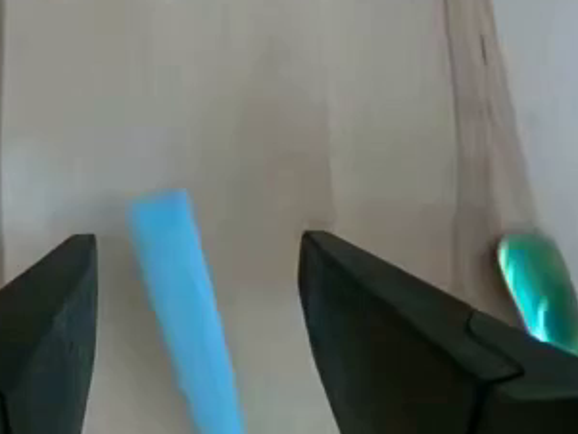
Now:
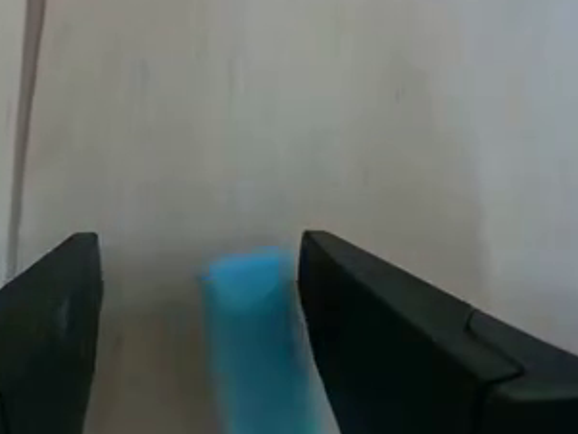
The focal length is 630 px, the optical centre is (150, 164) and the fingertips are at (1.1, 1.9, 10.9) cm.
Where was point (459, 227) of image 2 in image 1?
[315, 164]
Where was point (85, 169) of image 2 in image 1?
[45, 146]
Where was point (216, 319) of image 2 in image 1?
[144, 250]
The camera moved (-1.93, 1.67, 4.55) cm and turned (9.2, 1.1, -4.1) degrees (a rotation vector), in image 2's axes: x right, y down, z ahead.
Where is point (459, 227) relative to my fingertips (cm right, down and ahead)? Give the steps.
Match in image 1: (315, 164)
Lens distortion: small
With the camera's turn undone = (315, 164) rotated by (-9.2, -1.1, 4.1) degrees = (300, 277)
Parallax in x = 300 - 459 = -159 px
Pixels from centre = 300 - 150 = 150 px
Depth = (focal length · move right - pixels from centre · move ahead) / parallax = (630 · (-1.93) - 150 · 4.55) / (-159) = (-1215.9 - 682.5) / (-159) = -1898.4 / (-159) = 11.9 cm
Right of the camera = (x - centre x) · depth / focal length = (459 - 150) · 11.9 / 630 = 5.8 cm
Down from the camera = (y - centre y) · depth / focal length = (227 - 164) · 11.9 / 630 = 1.2 cm
Offset = (right, down, depth) - fingertips = (5.8, 1.2, 11.9) - (1.1, 1.9, 10.9) = (4.7, -0.7, 1.0) cm
If I closed now, would that point be between the fingertips? maybe
